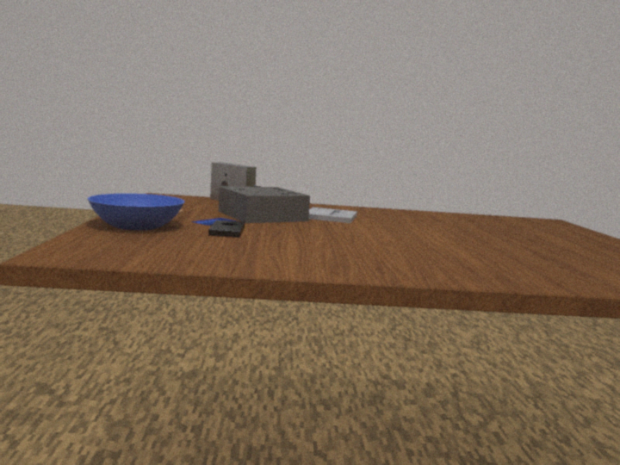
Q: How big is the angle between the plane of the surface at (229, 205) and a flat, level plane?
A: around 90 degrees
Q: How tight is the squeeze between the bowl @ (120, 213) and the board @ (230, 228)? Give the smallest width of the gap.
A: around 6.3 cm
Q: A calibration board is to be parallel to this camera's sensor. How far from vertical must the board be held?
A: around 10 degrees
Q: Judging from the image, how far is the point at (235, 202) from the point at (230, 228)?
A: around 18.6 cm
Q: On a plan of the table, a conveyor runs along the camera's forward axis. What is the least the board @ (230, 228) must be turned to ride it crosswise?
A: around 88 degrees
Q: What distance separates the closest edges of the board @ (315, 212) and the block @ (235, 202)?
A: around 1.0 cm
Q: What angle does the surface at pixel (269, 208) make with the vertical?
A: around 0 degrees
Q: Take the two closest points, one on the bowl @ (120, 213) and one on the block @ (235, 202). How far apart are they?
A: around 13.6 cm
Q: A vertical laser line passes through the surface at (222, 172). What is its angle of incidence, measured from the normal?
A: around 89 degrees
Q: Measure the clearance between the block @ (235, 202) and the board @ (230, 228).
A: around 5.2 cm
